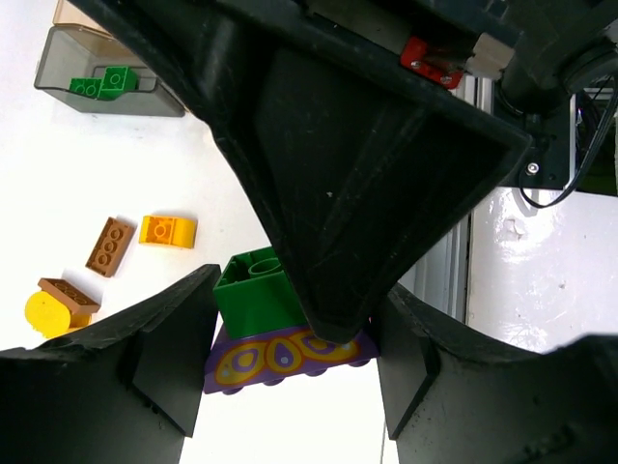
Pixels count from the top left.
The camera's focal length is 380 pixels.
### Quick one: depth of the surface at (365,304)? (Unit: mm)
105 mm

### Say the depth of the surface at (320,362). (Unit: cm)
12.7 cm

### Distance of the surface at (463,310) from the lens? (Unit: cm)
36.5 cm

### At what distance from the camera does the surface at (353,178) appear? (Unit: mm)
85 mm

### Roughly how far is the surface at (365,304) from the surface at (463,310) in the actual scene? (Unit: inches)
11.7 in

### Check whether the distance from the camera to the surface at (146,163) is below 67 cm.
yes

